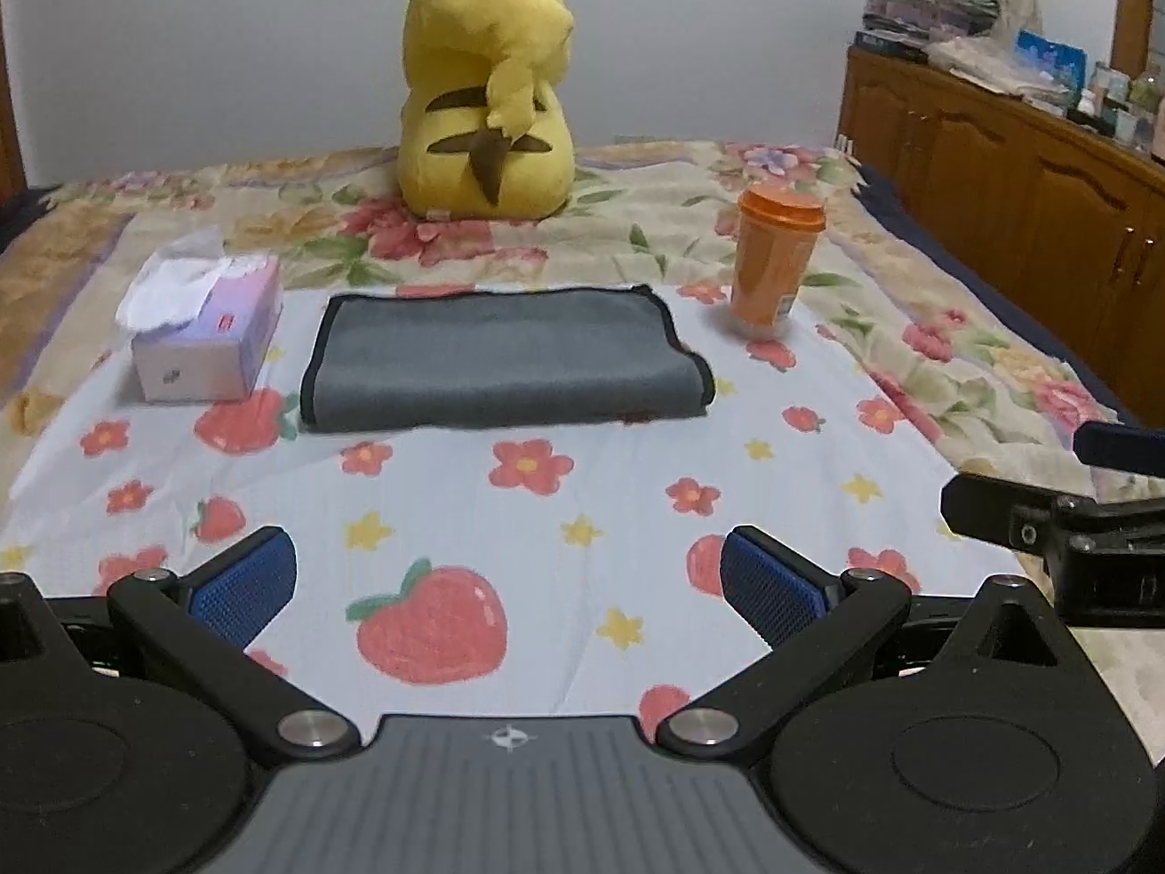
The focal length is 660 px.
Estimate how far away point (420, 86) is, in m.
0.791
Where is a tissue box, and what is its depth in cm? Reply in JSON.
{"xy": [203, 360], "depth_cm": 43.9}
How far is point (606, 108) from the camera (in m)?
1.745
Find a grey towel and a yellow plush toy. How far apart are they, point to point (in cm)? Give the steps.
Grey towel: at (479, 356), depth ~ 50.1 cm
Yellow plush toy: at (484, 148), depth ~ 73.6 cm
Offset in the image plane ~ 25.1 cm
Depth offset = 73.6 - 50.1 = 23.5 cm
Total distance = sqrt(offset in the image plane**2 + depth offset**2) = sqrt(25.1**2 + 23.5**2) = 34.4 cm
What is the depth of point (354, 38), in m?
1.526
